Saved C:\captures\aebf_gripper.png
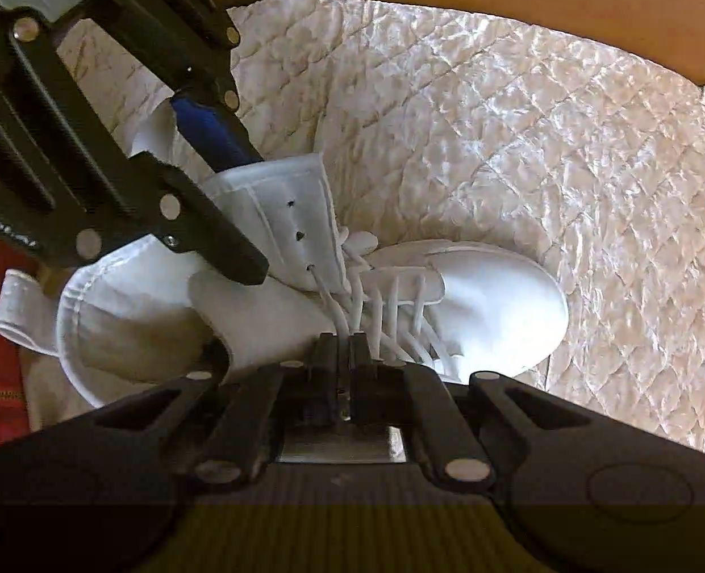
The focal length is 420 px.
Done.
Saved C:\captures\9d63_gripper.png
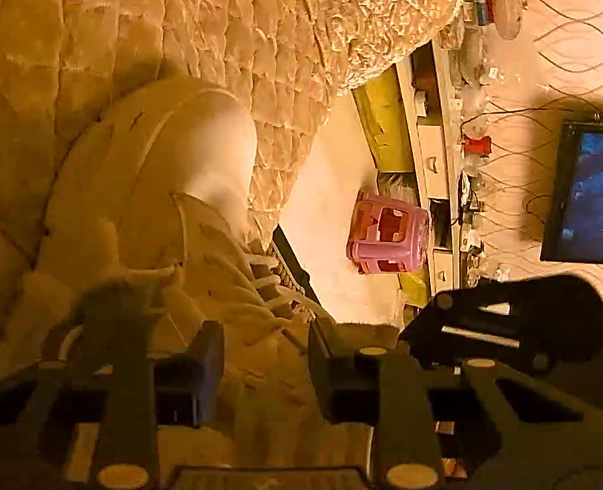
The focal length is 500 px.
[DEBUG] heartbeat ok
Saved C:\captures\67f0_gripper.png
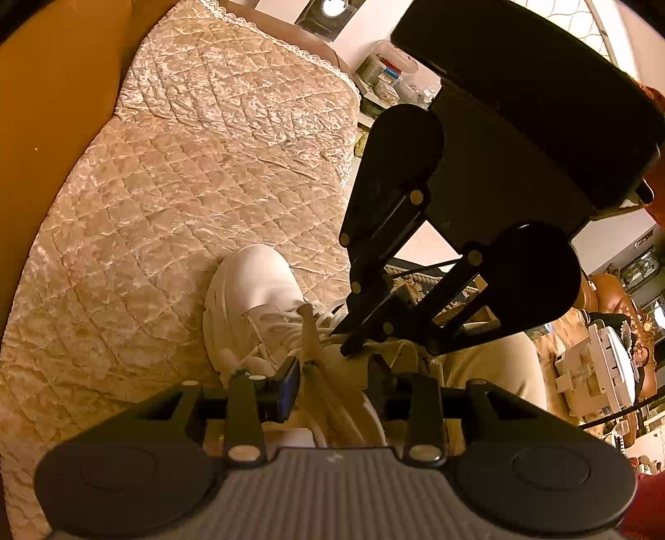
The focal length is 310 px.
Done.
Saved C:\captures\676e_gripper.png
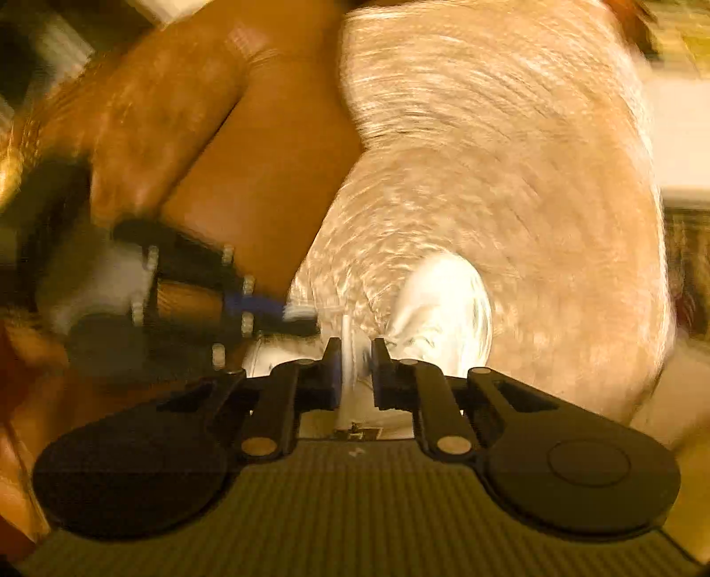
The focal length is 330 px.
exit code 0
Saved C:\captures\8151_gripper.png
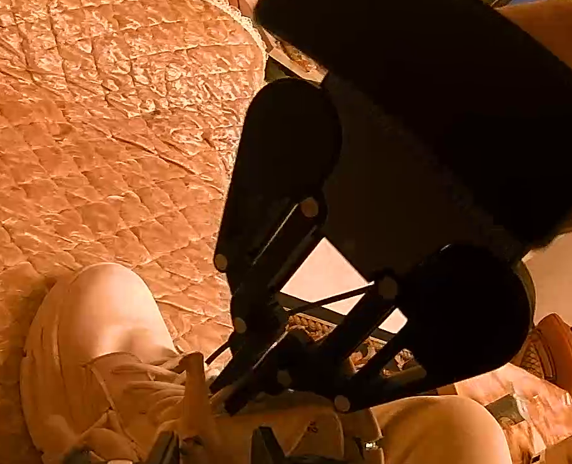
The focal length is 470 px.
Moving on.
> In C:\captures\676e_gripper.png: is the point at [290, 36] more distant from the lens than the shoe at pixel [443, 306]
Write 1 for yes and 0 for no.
1
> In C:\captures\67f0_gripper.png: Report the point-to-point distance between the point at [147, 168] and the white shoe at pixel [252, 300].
About 28.8 cm
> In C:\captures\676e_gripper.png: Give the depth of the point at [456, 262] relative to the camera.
About 33.4 cm
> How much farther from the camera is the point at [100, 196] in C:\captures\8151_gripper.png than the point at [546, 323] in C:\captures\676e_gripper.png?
16.2 cm
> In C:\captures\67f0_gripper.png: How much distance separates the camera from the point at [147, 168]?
About 37.3 cm
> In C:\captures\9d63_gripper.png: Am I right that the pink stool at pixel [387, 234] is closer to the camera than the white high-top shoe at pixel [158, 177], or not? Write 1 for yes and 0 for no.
0
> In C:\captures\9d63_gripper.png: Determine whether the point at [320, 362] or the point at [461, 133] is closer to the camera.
The point at [320, 362]
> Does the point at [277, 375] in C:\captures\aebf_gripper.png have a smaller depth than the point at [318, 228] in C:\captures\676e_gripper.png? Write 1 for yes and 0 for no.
1
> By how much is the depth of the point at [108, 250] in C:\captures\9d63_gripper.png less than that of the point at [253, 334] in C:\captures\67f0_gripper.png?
4.3 cm
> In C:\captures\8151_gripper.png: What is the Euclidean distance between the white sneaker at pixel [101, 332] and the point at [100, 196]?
About 21.9 cm
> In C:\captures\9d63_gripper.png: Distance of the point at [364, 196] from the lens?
About 203.7 cm
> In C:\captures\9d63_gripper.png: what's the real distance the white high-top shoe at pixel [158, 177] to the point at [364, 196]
About 182.9 cm
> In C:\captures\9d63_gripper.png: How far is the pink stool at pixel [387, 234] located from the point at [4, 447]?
About 194.3 cm
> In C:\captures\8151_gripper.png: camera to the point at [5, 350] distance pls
About 28.2 cm
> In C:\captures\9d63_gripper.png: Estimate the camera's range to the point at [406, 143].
About 201.1 cm
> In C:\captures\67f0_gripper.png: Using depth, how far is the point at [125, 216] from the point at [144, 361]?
About 19.2 cm
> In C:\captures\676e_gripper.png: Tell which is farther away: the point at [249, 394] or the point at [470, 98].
The point at [470, 98]
